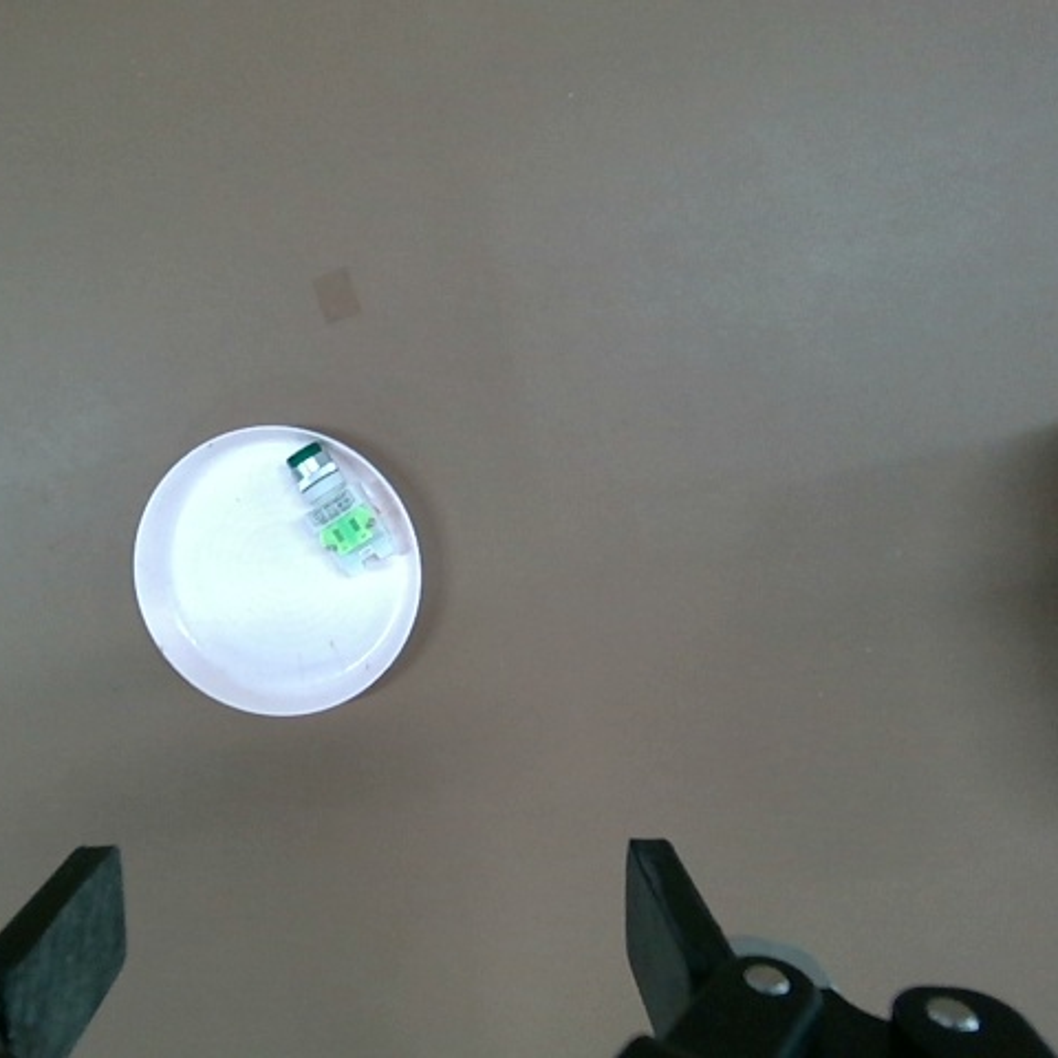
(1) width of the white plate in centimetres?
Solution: 18.4 cm
